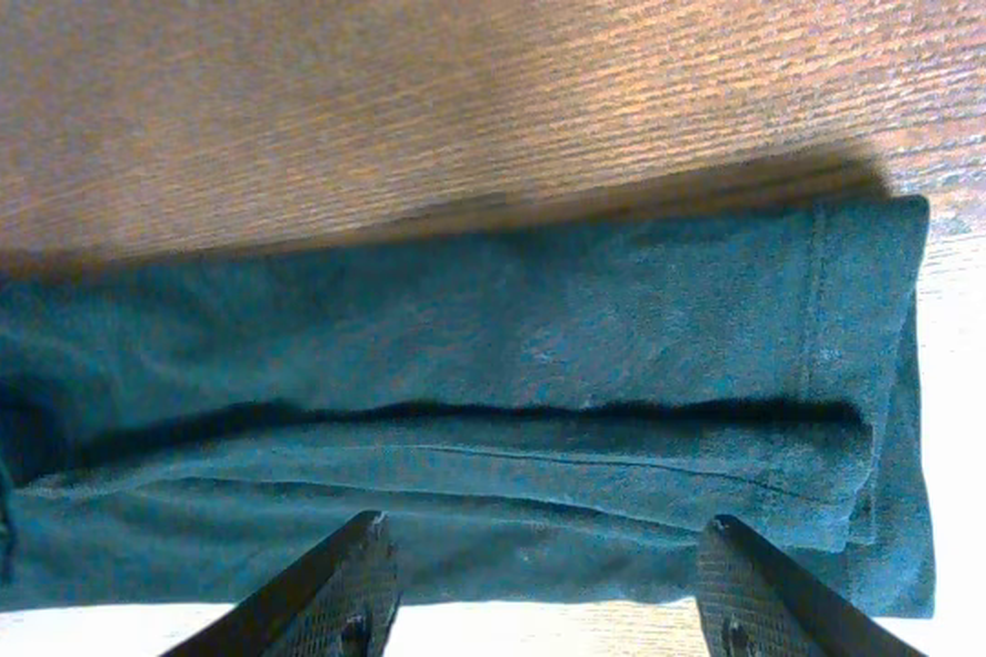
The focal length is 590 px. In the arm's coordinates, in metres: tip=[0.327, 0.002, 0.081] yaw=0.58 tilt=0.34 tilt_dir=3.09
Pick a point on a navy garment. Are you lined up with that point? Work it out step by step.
Navy garment: pixel (559, 389)
Going straight down, the gripper lands at: (620, 394)
Gap right in the picture ≈ -0.017 m
Gap up in the picture ≈ -0.001 m
Picture right, in the arm's axes = (cos(yaw), sin(yaw)) = (cos(0.58), sin(0.58)) = (0.836, 0.548)
Picture up, in the arm's axes = (-sin(yaw), cos(yaw)) = (-0.548, 0.836)
Move = gap right * picture right + gap up * picture up = -0.017 * (0.836, 0.548) + (-0.001) * (-0.548, 0.836) = (-0.014, -0.010) m
New position = tip + move = (0.327, 0.002) + (-0.014, -0.010) = (0.313, -0.008) m
Length of the move = sqrt((-0.014)^2 + (-0.010)^2) = 0.017 m
Lined up (within 0.02 m)? 0.017 < 0.02, so yes
